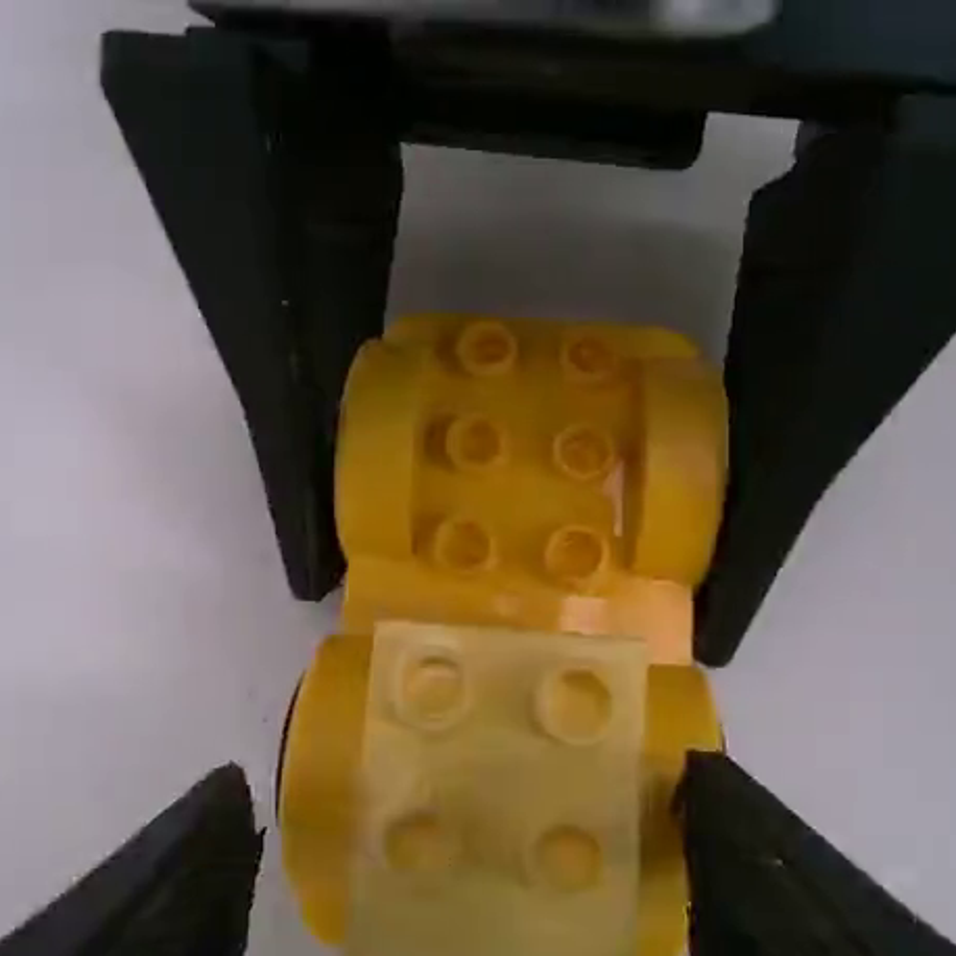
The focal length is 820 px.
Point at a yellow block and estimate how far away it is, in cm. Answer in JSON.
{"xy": [497, 819], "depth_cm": 9.4}
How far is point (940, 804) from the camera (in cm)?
12.7
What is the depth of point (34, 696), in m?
0.14
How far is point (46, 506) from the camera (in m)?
0.15
